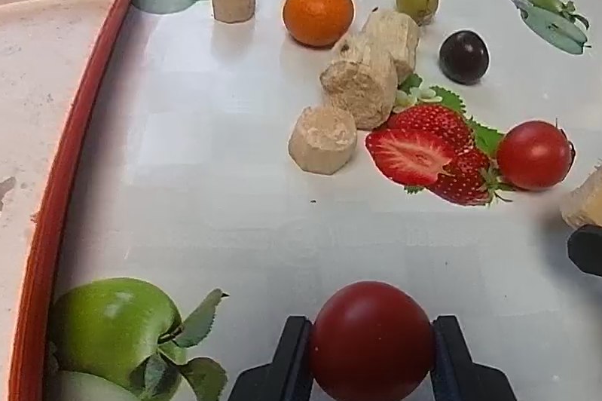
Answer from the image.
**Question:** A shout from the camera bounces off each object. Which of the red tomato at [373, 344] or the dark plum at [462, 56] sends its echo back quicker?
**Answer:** the red tomato

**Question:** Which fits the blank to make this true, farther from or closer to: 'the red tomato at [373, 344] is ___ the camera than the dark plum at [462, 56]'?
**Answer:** closer to

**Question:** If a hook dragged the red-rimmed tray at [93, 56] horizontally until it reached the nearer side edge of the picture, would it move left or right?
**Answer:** left

